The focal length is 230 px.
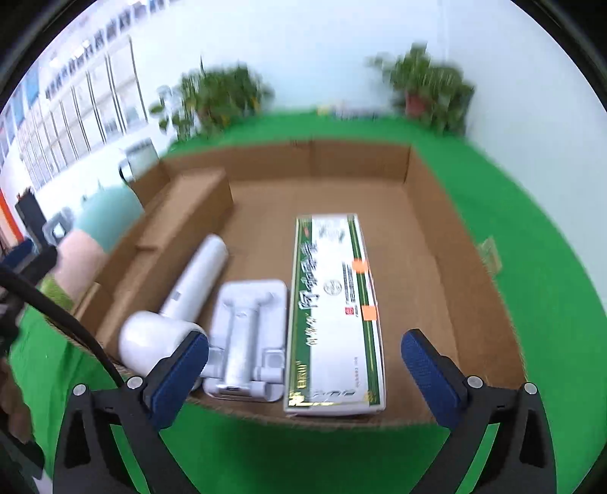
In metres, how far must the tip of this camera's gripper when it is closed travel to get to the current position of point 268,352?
0.044

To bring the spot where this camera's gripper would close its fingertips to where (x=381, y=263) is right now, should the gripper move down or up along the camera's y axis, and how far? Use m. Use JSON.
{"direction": "up", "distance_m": 0.038}

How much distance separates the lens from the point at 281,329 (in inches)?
6.54

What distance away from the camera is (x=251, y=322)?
16.8 centimetres

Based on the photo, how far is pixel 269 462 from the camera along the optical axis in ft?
0.374

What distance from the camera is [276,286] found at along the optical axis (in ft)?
0.632

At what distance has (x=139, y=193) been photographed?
1.049 feet

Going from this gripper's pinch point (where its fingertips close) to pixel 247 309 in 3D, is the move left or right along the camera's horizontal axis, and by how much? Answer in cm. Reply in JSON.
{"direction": "left", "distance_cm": 4.4}

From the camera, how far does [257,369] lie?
145mm

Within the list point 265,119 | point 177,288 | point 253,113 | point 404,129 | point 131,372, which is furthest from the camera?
point 253,113

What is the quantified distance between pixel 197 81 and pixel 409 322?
1.176 m

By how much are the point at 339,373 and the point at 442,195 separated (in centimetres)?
19.3

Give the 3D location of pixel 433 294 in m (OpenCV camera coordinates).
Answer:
(0.118, 0.027, 0.187)

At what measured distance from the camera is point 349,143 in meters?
0.297

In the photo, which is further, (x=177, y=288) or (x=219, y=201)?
(x=219, y=201)

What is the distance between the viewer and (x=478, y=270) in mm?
133

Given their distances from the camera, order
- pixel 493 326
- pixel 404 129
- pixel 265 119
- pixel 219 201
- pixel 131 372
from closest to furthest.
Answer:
1. pixel 493 326
2. pixel 131 372
3. pixel 219 201
4. pixel 404 129
5. pixel 265 119

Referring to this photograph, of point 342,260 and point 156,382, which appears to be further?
point 342,260

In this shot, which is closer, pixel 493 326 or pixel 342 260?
pixel 493 326

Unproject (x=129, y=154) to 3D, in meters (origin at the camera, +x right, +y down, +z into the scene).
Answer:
(-0.421, -0.264, 0.398)

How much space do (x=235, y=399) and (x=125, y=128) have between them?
5.725ft

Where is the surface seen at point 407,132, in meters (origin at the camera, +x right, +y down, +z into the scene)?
(0.330, -0.421, 0.606)

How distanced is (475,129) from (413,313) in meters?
0.877

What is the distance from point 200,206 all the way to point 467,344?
295 millimetres

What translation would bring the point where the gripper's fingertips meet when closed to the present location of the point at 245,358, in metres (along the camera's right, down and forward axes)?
(-0.041, 0.029, 0.019)

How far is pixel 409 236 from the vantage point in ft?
0.800

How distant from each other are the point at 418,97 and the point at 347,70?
34.7 cm
